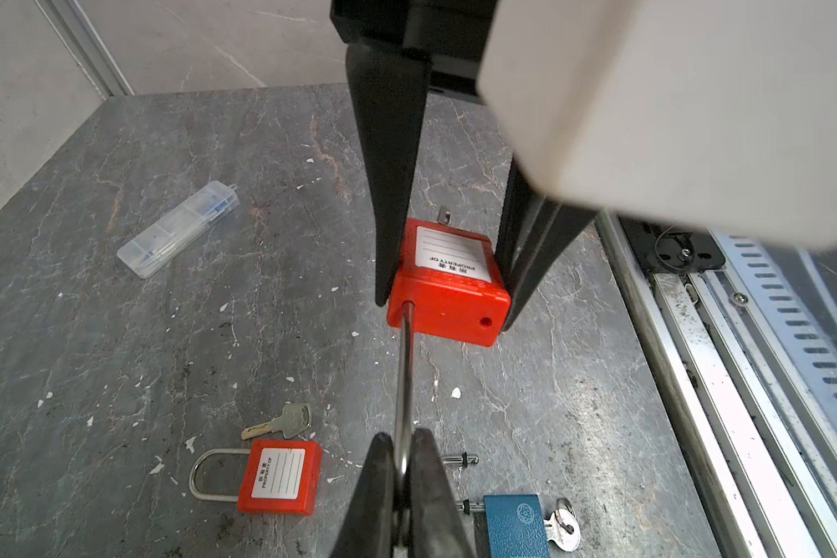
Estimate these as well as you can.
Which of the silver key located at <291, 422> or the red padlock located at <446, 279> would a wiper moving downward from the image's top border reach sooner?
The red padlock.
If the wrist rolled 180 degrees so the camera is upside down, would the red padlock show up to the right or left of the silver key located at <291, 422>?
Left.
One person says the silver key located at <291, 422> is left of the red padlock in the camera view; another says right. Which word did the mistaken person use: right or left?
Right.
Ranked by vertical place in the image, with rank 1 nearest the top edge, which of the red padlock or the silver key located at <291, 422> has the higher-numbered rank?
The silver key.
